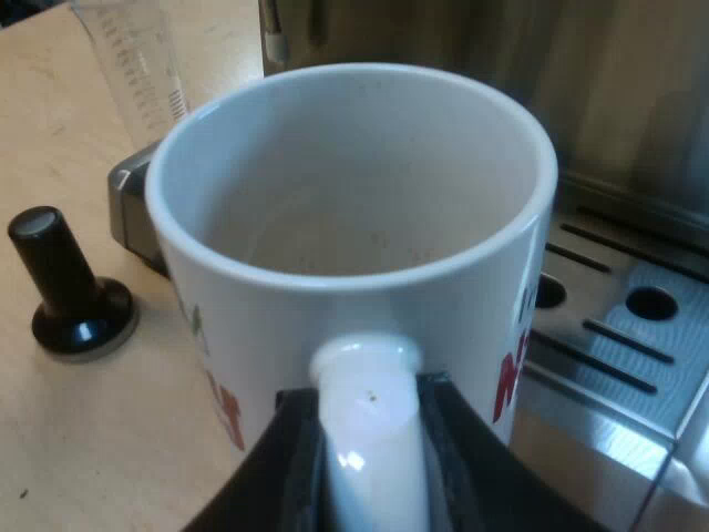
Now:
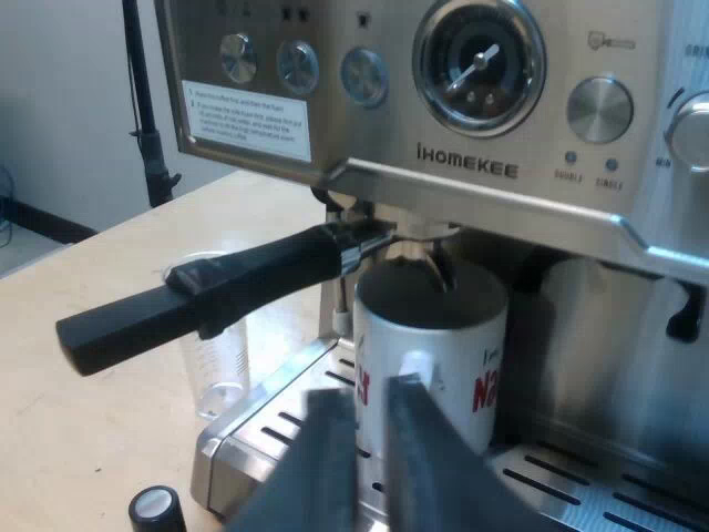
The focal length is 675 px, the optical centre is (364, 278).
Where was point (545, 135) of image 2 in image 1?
out of view
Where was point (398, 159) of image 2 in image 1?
out of view
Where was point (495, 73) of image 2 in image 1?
out of view
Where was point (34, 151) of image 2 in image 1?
out of view
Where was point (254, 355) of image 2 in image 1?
hidden
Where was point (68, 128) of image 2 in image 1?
out of view
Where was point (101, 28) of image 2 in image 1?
out of view
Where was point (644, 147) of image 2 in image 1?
out of view
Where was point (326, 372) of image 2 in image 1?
hidden
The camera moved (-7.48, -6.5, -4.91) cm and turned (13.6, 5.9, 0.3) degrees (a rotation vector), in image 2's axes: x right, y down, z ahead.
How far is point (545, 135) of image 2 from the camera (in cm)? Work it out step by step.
Same point in image 1: out of view, so can't triangulate
Depth by eye ≈ 22.0 cm
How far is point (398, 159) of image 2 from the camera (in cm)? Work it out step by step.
Same point in image 1: out of view, so can't triangulate
Depth by eye ≈ 25.4 cm
